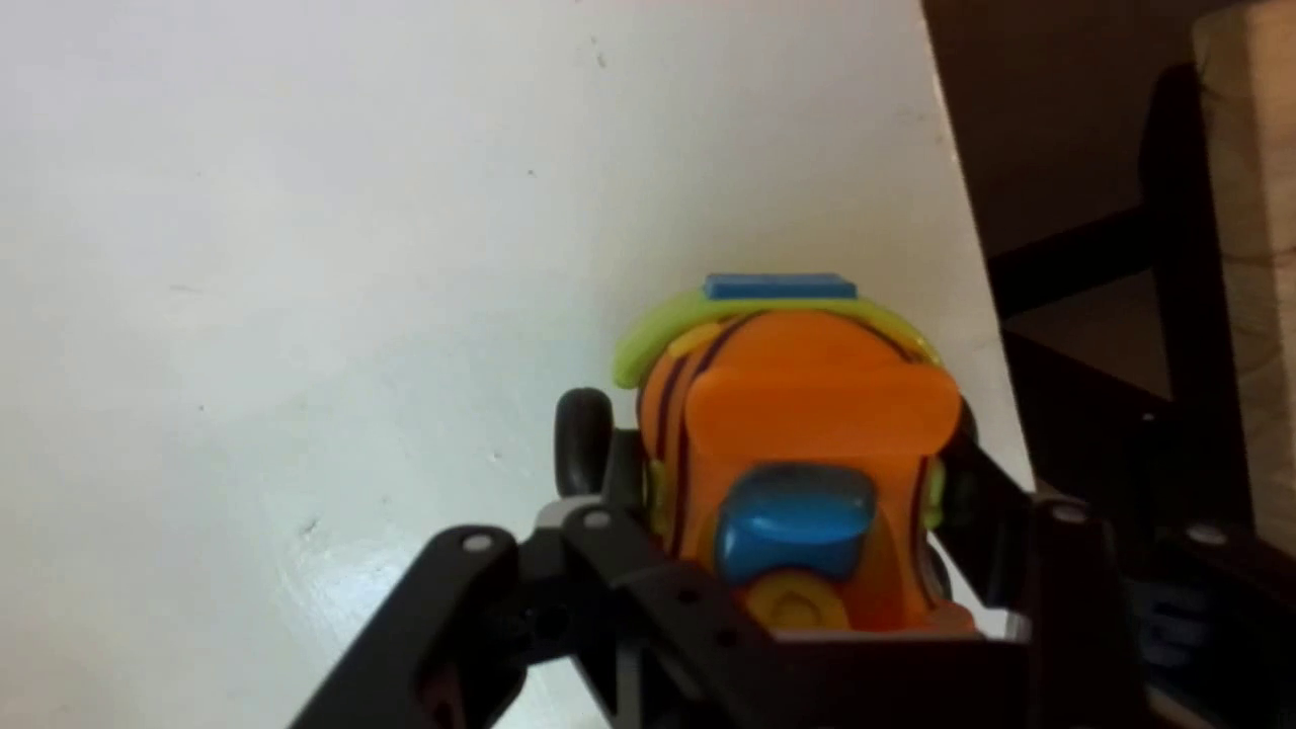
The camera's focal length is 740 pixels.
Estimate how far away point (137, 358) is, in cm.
19.8
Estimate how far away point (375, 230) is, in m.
0.192
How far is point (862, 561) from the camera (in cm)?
14.8
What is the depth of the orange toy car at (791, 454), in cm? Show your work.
Physical size ≈ 5.7 cm
Endpoints: (642, 460), (939, 450)
Size in the image = √((939 - 642)² + (460 - 450)²) = 297 px
Depth = focal length · physical size / size in the image = 740 · 5.7 / 297 = 14.2 cm
